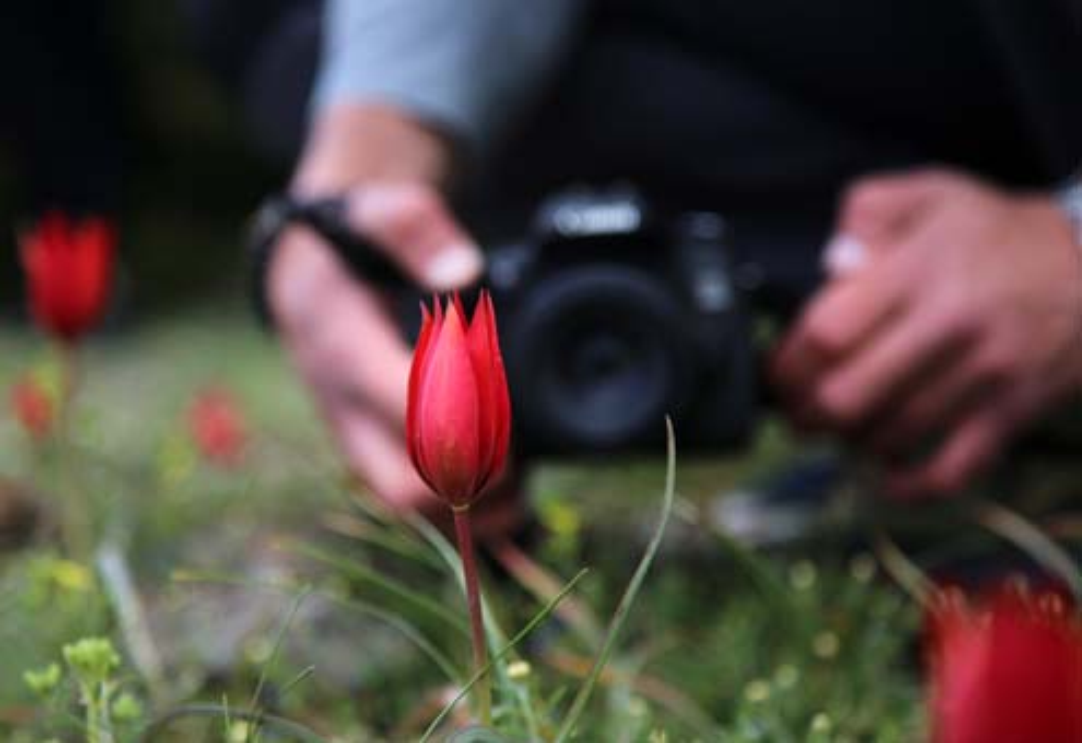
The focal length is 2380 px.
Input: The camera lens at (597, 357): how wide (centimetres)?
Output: 7.3cm.
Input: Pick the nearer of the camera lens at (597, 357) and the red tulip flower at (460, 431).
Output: The red tulip flower.
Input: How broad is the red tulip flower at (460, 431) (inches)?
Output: 1.0in.
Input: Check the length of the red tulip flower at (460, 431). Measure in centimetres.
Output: 10.8cm.
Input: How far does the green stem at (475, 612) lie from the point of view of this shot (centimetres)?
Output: 62.8cm.
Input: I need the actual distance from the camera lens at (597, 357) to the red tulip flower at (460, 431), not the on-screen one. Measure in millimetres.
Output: 341mm.
